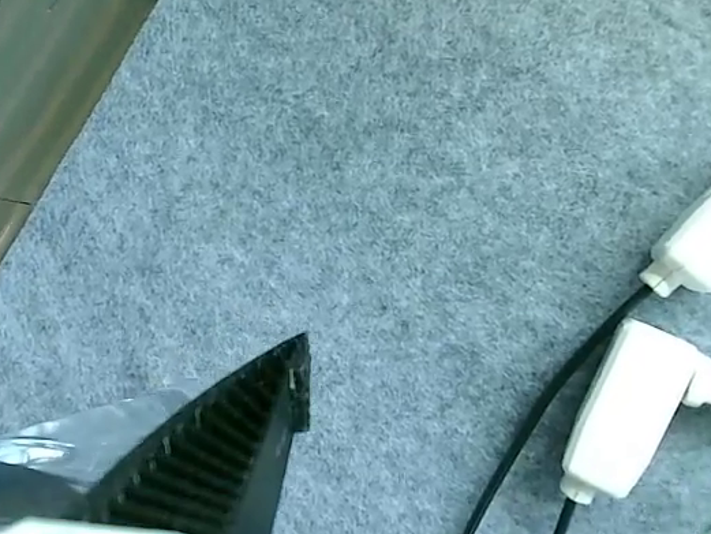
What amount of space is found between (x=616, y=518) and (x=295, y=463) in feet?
0.37

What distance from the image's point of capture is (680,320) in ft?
0.64

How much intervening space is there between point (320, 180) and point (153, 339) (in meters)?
0.10

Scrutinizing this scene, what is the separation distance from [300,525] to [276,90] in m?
0.17

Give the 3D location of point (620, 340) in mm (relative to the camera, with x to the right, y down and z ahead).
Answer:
(74, 21, 175)

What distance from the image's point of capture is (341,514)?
228mm

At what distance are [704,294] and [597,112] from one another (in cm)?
6.6

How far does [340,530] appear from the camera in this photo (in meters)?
0.23

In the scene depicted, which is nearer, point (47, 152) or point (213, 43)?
point (213, 43)

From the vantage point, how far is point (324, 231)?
0.759ft

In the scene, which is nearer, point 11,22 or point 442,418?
point 442,418

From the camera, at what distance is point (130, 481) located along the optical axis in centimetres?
8.6

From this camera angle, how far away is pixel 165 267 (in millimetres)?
251

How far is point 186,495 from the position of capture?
8.7cm

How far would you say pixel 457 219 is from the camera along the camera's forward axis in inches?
8.52

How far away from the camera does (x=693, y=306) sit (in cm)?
19.4

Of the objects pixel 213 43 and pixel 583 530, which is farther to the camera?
pixel 213 43

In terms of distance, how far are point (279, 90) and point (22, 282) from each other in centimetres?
14.5

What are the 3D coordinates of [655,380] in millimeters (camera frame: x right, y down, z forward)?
(81, 31, 170)

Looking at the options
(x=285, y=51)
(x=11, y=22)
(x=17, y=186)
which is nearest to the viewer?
(x=285, y=51)

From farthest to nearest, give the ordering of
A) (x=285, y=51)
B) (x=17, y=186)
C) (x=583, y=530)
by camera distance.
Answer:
(x=17, y=186)
(x=285, y=51)
(x=583, y=530)

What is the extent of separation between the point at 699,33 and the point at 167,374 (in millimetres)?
225

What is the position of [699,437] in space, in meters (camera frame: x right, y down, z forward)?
(0.106, 0.053, 0.193)
